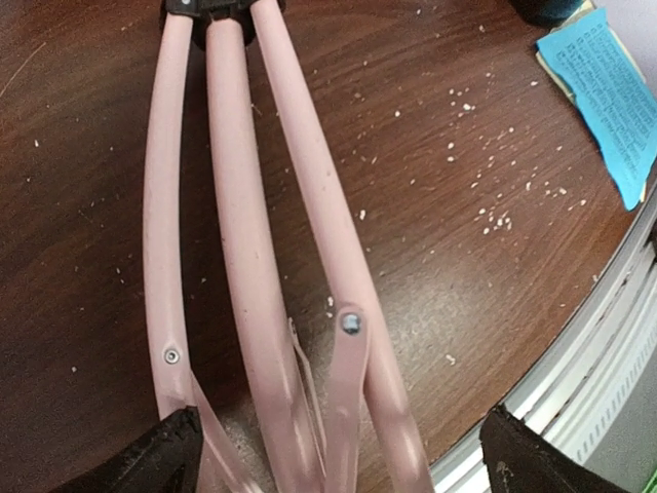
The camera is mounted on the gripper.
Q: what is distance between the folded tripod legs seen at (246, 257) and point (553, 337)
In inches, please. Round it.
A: 9 inches
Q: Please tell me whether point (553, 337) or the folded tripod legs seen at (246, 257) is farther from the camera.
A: point (553, 337)
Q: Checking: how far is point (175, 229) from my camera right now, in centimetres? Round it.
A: 10 centimetres
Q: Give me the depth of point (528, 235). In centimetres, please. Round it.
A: 23 centimetres
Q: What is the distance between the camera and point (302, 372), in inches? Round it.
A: 7 inches
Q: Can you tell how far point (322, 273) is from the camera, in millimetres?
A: 179 millimetres
